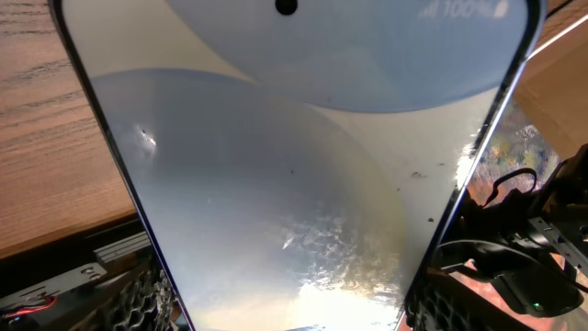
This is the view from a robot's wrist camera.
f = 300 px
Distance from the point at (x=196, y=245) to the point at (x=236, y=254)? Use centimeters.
1.1 centimeters.
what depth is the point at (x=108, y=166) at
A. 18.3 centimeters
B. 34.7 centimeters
A.
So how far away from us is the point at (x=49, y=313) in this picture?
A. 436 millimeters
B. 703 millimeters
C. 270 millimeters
C.
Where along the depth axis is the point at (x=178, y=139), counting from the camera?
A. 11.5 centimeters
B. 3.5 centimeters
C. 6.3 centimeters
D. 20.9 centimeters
C.
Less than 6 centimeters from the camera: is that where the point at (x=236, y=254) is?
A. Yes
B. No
B.
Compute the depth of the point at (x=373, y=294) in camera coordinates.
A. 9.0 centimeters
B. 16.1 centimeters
A.
